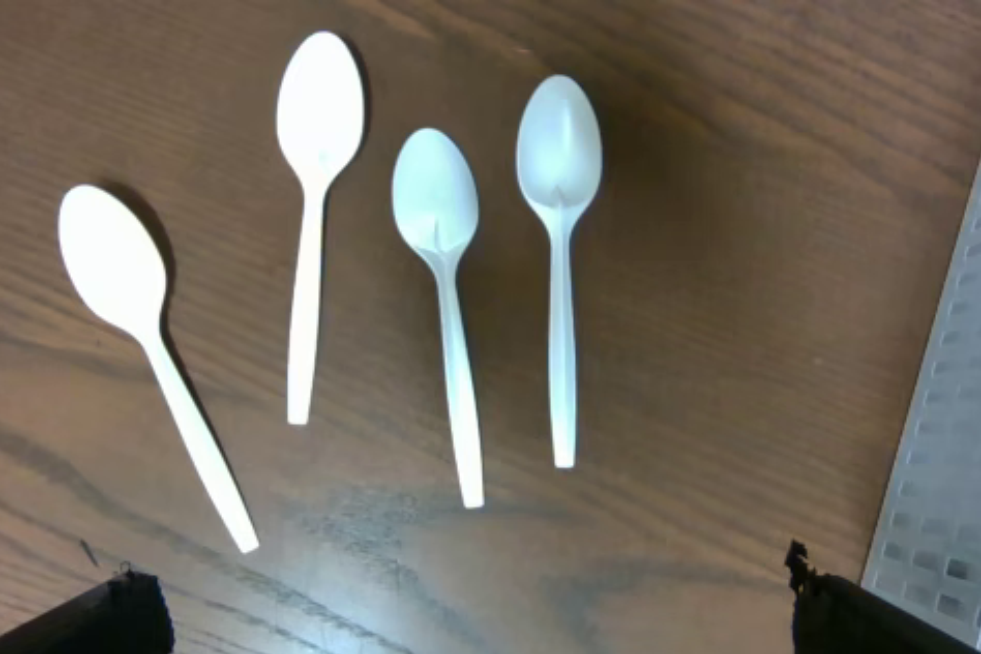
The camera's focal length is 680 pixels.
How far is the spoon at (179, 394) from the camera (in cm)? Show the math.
Real span ~ 17.1 cm
Endpoints: (75, 187), (256, 548)
Span in pixels = sqrt((256 - 75)**2 + (548 - 187)**2) = 404 px
Distance = focal length * real span / span in pixels = 680 * 17.1 / 404 = 28.8 cm
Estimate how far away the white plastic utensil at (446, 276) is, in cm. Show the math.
Real span ~ 16.4 cm
Endpoints: (422, 129), (483, 496)
Span in pixels = sqrt((483 - 422)**2 + (496 - 129)**2) = 372 px
Distance = focal length * real span / span in pixels = 680 * 16.4 / 372 = 30.0 cm
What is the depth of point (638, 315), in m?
0.297
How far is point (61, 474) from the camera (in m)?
0.284
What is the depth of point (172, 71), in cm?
29.9
